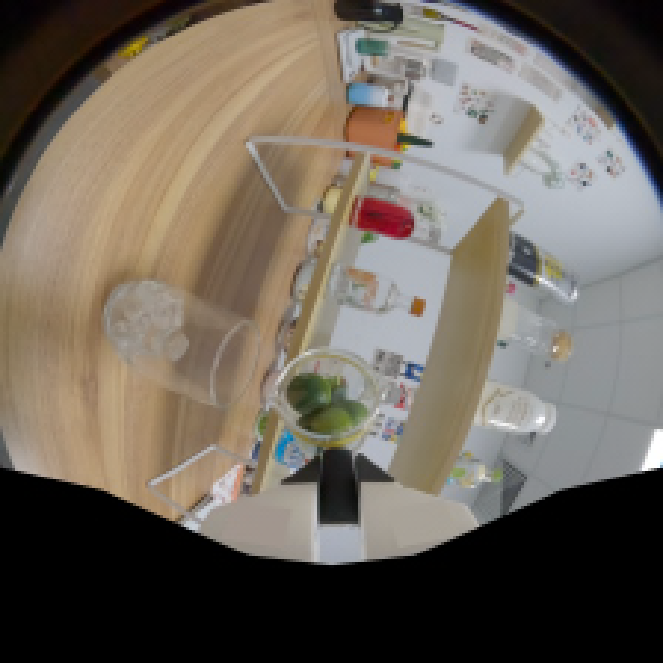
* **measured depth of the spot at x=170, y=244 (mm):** 212
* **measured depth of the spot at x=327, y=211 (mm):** 644
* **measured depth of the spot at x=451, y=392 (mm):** 257
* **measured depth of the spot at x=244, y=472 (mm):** 665
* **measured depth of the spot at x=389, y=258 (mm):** 2075
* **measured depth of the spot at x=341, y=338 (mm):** 2070
